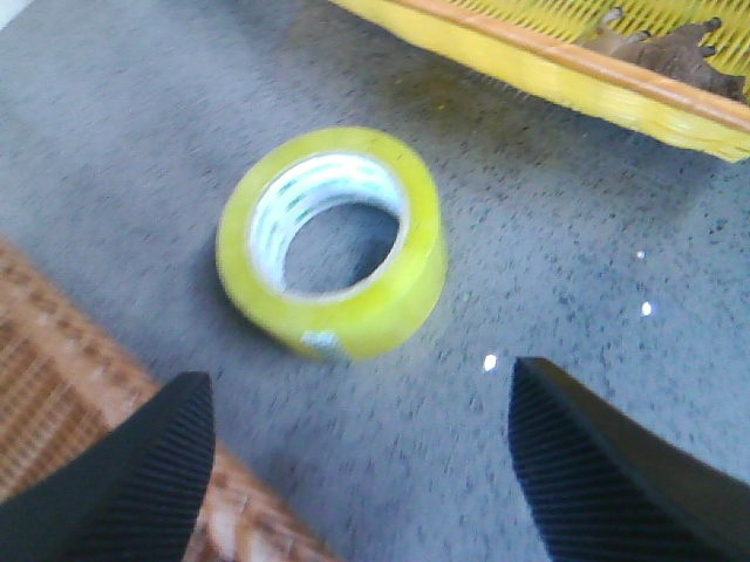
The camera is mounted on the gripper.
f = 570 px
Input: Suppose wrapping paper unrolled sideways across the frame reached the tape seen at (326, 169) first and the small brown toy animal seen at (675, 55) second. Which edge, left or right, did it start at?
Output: left
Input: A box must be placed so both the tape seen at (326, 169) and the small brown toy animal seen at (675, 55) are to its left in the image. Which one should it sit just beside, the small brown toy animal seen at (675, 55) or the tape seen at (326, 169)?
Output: the small brown toy animal
